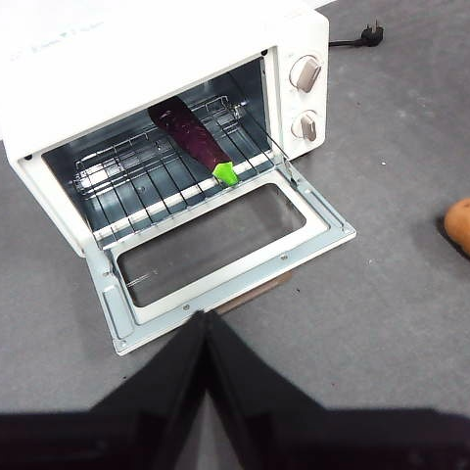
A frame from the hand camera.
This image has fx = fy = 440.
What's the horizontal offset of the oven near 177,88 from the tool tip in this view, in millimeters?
29 mm left.
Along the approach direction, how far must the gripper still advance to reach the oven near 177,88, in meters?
Roughly 0.364 m.
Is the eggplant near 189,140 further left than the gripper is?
Yes.
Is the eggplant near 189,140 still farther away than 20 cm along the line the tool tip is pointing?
Yes.
